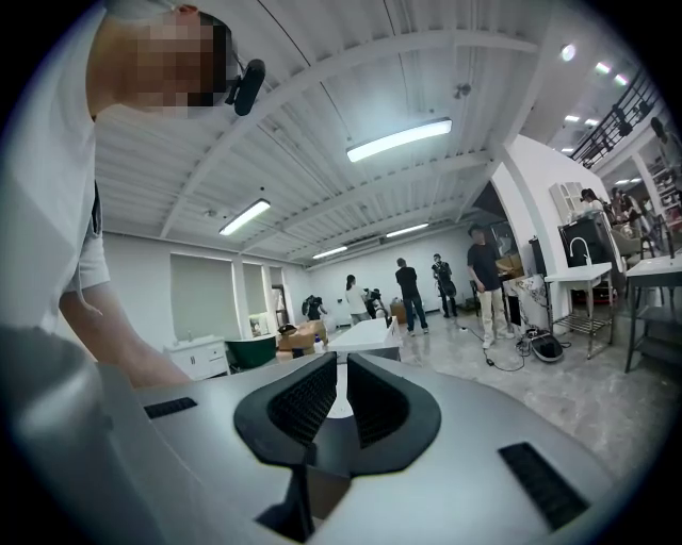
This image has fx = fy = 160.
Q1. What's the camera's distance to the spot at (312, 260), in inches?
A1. about 194.5 in

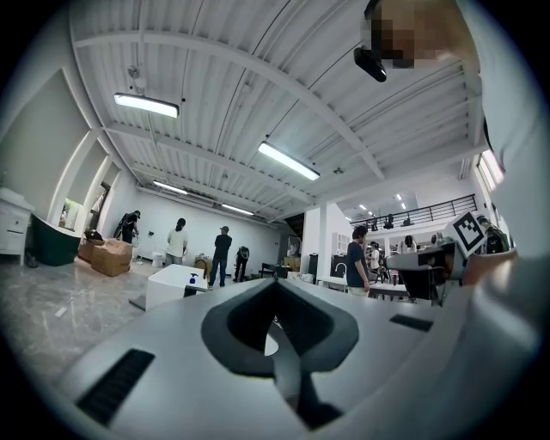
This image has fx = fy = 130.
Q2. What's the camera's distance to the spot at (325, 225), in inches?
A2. about 117.4 in

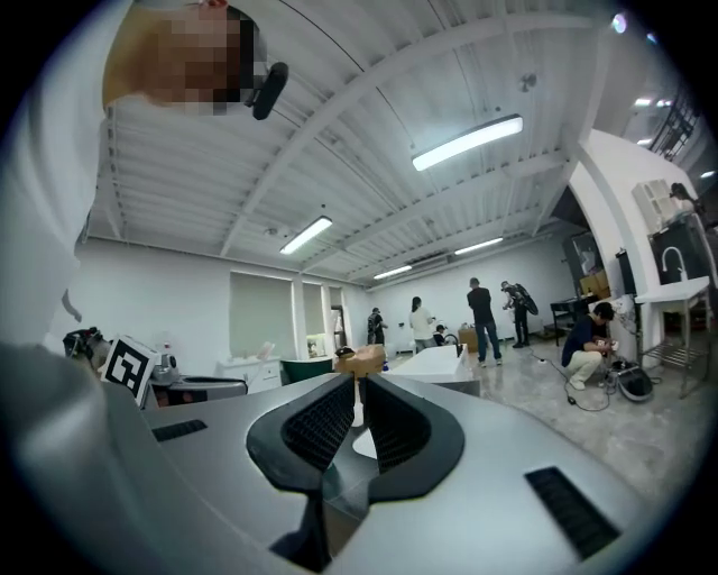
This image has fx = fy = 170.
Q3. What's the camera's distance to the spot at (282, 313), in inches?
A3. about 146.8 in

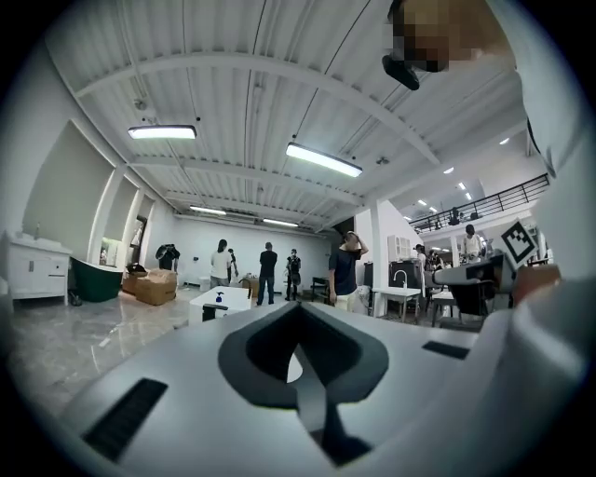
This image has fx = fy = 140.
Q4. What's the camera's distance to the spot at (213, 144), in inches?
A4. about 74.3 in

